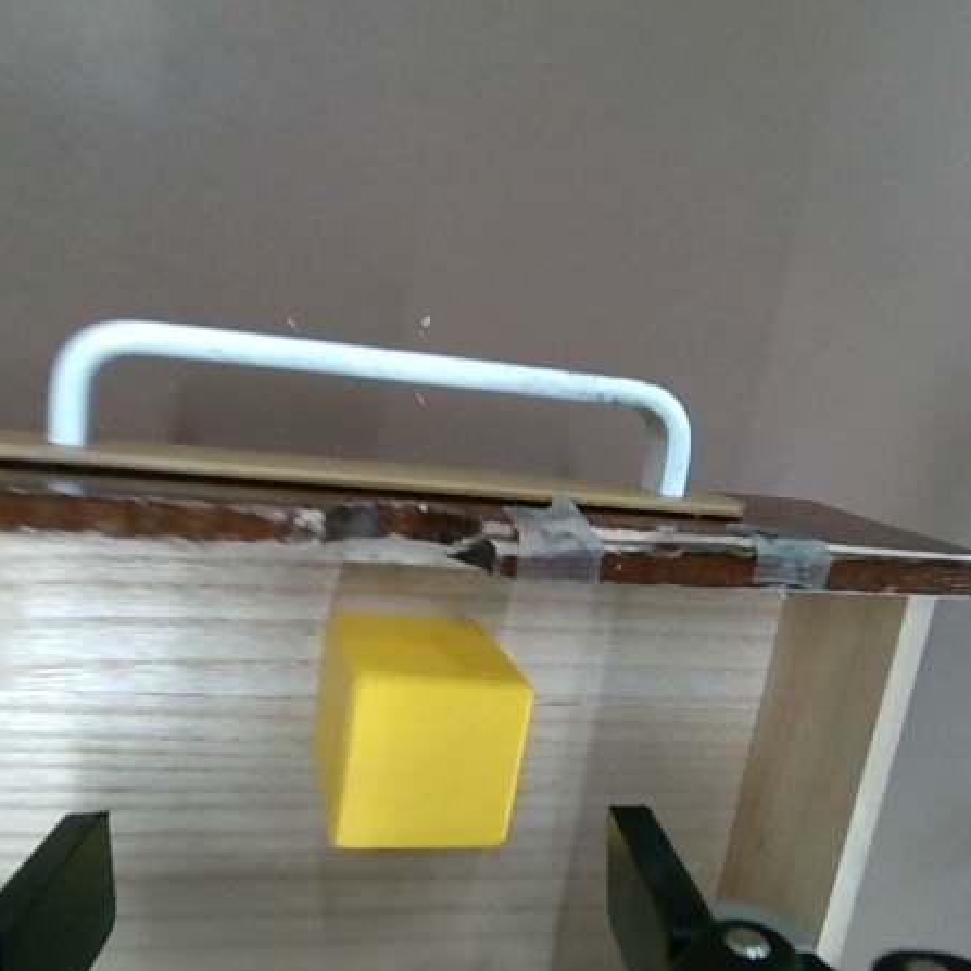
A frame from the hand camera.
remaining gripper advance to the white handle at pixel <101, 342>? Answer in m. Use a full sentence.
Ignoring sideways offset, the white handle at pixel <101, 342> is ahead of the fingertips along the gripper's axis by 0.040 meters.
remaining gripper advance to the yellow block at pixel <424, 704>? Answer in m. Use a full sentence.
Ignoring sideways offset, the yellow block at pixel <424, 704> is ahead of the fingertips along the gripper's axis by 0.038 meters.
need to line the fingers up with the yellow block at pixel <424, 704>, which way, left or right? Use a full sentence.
The side of the gripper that the yellow block at pixel <424, 704> is on is the right.
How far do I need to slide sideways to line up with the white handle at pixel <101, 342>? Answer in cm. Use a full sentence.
In the left-right direction, the white handle at pixel <101, 342> is displaced from the claw by 6.1 centimeters left.
